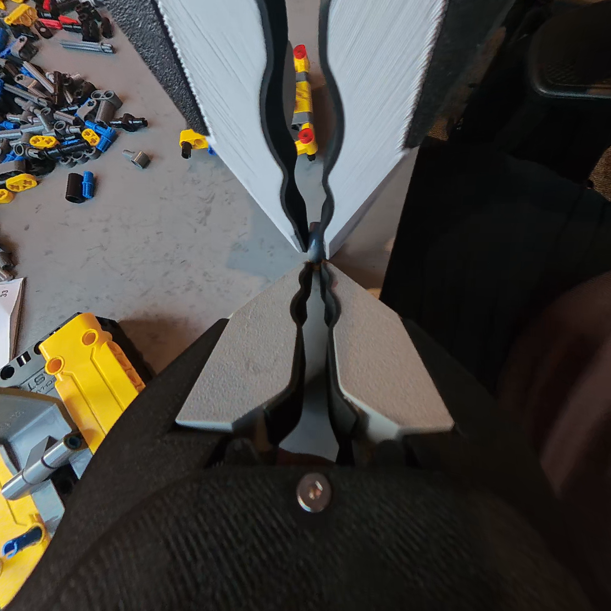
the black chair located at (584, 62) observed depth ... 16.5 centimeters
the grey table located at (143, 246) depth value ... 16.7 centimeters
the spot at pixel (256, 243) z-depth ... 16.1 centimeters
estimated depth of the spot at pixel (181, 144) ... 16.6 centimeters
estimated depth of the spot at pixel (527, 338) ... 20.9 centimeters
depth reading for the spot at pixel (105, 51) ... 20.5 centimeters
